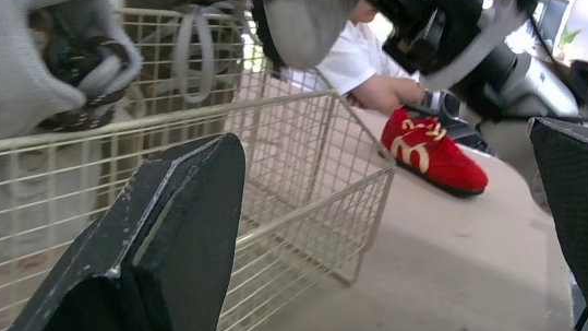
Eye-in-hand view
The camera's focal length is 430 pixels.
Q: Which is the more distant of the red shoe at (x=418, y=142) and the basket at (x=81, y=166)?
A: The red shoe.
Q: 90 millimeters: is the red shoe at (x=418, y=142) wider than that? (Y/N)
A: N.
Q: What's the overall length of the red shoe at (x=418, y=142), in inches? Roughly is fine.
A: 6 inches.
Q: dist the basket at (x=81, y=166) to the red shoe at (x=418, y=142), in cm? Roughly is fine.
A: 45 centimeters.
